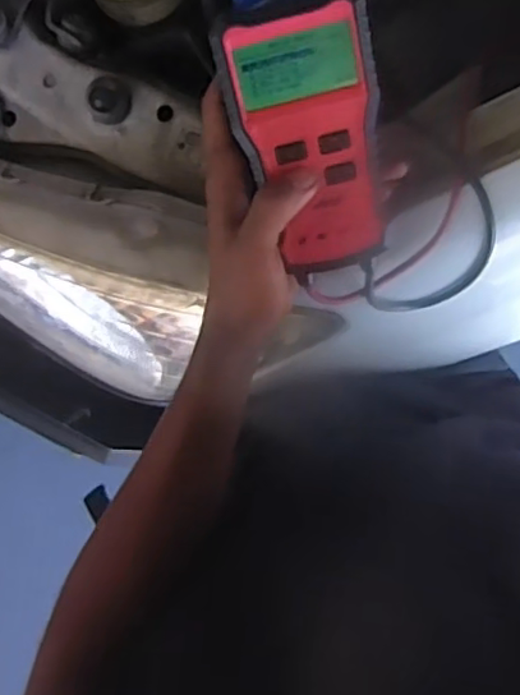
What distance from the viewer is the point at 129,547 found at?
17.67 inches

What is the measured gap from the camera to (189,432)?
45.7 centimetres

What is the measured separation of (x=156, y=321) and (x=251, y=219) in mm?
194

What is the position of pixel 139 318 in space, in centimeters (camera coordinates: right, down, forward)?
(-9.4, -2.2, 58.0)

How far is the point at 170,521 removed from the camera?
455 millimetres

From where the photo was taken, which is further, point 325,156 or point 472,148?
point 472,148

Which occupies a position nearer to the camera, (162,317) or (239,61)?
(239,61)

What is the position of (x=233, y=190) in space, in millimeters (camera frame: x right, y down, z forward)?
(-15, -89, 420)

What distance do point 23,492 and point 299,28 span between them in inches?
56.97

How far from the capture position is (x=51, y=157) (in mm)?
610

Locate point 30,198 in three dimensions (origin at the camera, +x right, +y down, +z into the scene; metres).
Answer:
(-0.178, -0.115, 0.578)

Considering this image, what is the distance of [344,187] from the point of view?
1.371 ft

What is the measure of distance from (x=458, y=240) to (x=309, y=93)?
0.445 feet

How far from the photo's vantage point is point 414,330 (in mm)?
625

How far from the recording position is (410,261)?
458 mm

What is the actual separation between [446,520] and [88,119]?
0.411 meters

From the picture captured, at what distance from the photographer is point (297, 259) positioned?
432mm

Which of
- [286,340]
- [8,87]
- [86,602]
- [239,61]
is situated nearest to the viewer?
[239,61]

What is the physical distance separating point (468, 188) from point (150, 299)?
0.235 meters

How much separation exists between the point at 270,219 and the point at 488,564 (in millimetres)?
278

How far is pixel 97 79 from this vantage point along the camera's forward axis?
56.9cm

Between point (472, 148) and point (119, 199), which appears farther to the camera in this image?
point (119, 199)

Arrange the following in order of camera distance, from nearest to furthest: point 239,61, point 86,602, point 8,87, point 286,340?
point 239,61
point 86,602
point 286,340
point 8,87
